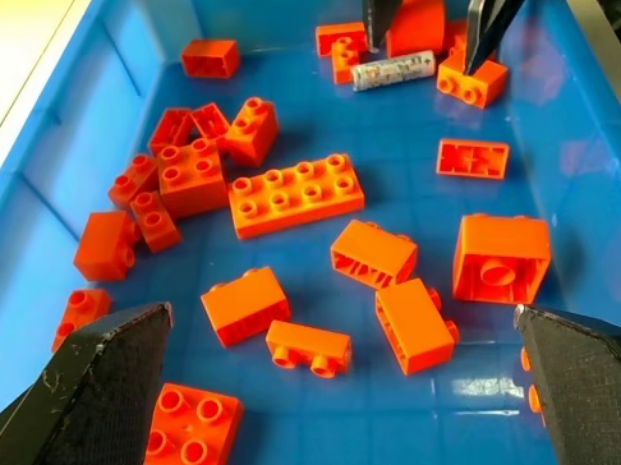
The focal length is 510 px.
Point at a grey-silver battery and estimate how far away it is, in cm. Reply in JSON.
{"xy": [417, 65], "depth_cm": 26.9}
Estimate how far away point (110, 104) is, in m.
0.257
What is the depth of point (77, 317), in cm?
20.3
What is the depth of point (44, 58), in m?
0.342
